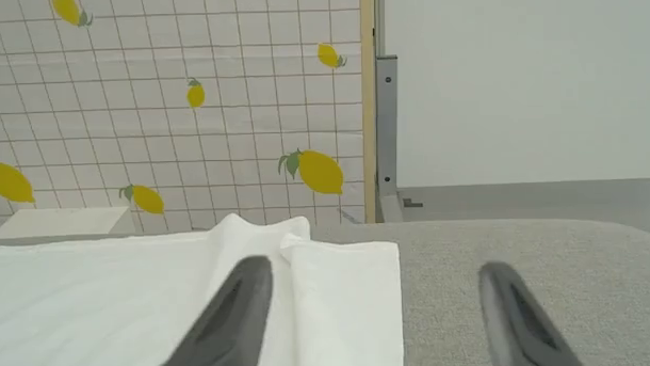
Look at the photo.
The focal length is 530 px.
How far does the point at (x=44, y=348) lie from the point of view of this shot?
34.0 centimeters

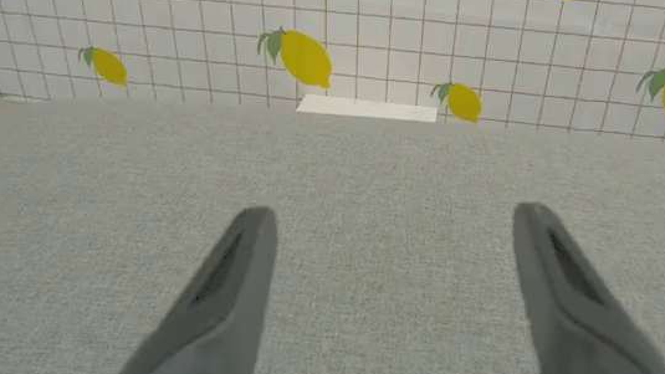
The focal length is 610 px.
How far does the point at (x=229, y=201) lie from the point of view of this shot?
36.8 centimeters

